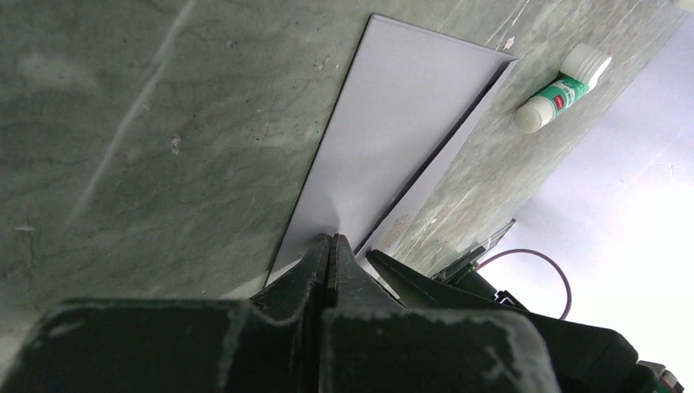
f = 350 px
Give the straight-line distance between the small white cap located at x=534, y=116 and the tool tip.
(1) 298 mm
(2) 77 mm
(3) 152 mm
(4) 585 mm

3

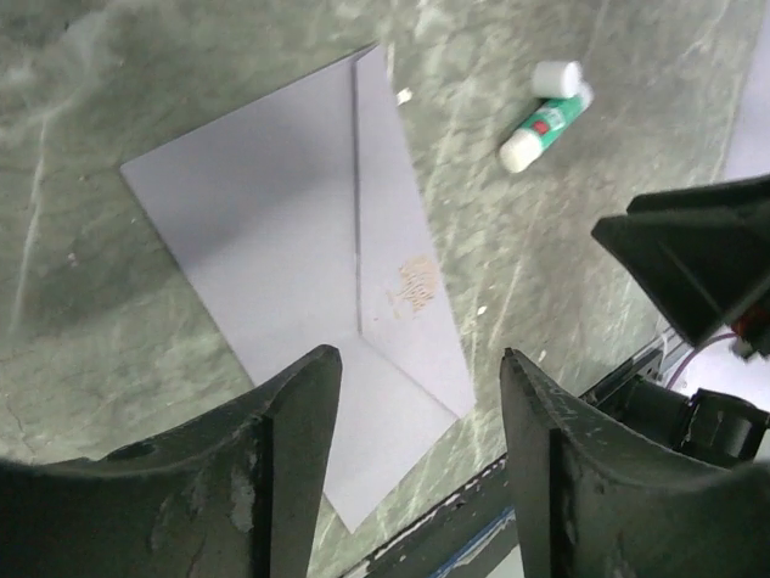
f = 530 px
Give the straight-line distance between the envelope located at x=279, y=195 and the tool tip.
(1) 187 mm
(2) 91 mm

2

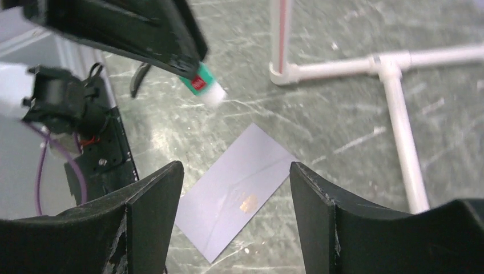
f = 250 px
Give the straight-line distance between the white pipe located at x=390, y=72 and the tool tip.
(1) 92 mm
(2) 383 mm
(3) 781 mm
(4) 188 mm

2

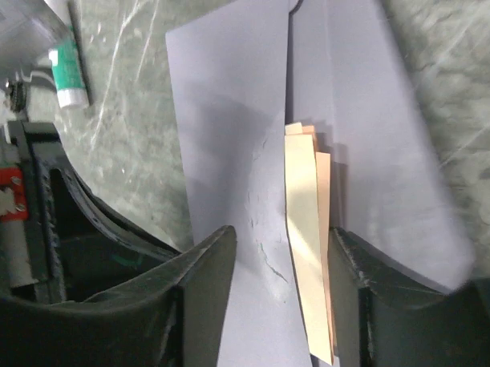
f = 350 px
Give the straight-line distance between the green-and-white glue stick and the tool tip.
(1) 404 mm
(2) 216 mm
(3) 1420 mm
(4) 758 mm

2

